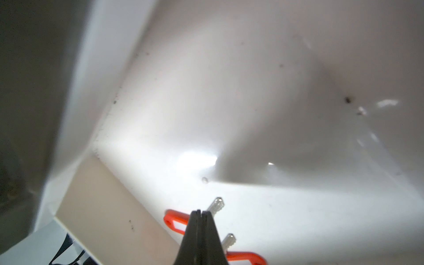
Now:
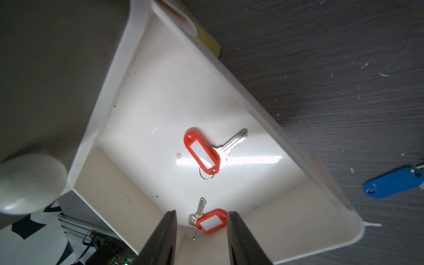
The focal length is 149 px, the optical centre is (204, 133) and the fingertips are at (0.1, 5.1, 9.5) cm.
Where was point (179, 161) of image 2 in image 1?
[204, 187]
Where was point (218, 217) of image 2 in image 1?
[251, 262]
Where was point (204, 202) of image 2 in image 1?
[233, 239]
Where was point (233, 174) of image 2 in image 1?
[289, 212]
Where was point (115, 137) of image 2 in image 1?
[115, 144]
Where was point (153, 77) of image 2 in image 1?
[175, 61]
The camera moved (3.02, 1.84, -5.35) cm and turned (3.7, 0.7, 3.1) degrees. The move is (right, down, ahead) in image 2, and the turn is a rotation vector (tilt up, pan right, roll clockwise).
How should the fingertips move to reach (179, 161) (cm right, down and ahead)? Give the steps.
Same point in image 1: (204, 187)
Lens distortion: small
With the camera's turn undone = (204, 187) rotated by (-3.7, -0.7, -3.1) degrees = (205, 198)
Shift in y = 198 - 161 = 37 px
Pixels from centre = 198 - 133 = 65 px
Depth = (focal length * move down - pixels from centre * move ahead) / shift = (149 * 1.84 - 65 * (-5.35)) / 37 = (274.16 - (-347.75)) / 37 = 621.91 / 37 = 16.8 cm
Right of the camera ≈ -2.9 cm
Down from the camera ≈ 3.0 cm
From the fingertips = (right, down, depth) - fingertips = (-2.9, 3.0, 16.8) - (0.1, 5.1, 9.5) = (-3.0, -2.1, 7.3) cm
Between the fingers? no
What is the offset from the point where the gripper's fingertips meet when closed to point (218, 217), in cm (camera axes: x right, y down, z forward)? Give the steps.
Same point in image 1: (251, 262)
Lens distortion: small
With the camera's turn undone = (251, 262) rotated by (-3.7, -0.7, -3.1) degrees = (259, 276)
Shift in y = 276 - 217 = 59 px
Pixels from centre = 276 - 133 = 143 px
Depth = (focal length * move down - pixels from centre * move ahead) / shift = (149 * 1.84 - 143 * (-5.35)) / 59 = (274.16 - (-765.05)) / 59 = 1039.21 / 59 = 17.6 cm
Right of the camera ≈ 1.7 cm
Down from the camera ≈ 9.3 cm
From the fingertips = (right, down, depth) - fingertips = (1.7, 9.3, 17.6) - (0.1, 5.1, 9.5) = (1.6, 4.2, 8.1) cm
Between the fingers? no
